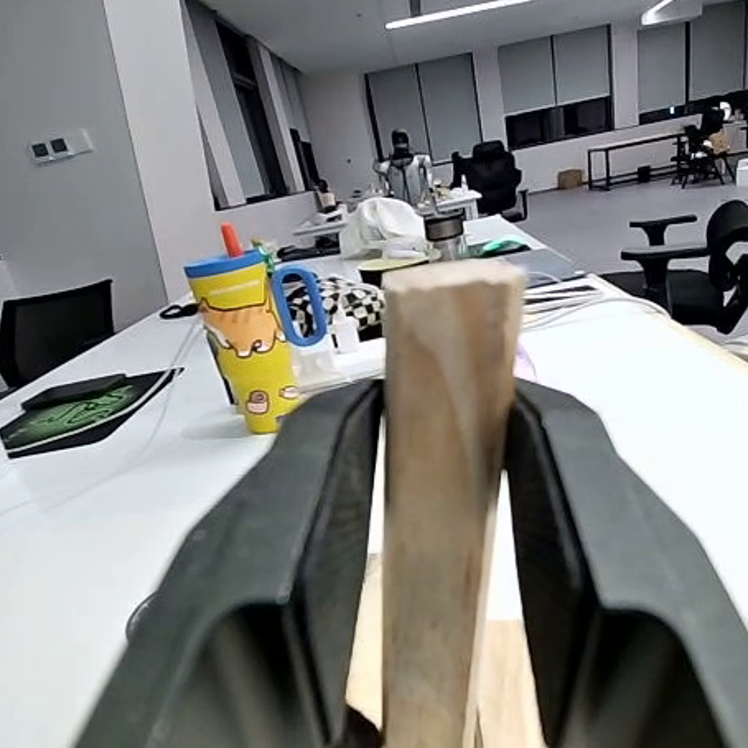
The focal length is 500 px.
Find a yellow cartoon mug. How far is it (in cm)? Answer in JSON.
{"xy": [244, 310], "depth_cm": 54.5}
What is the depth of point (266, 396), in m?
0.586
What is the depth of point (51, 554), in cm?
44.8
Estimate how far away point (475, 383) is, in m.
0.087
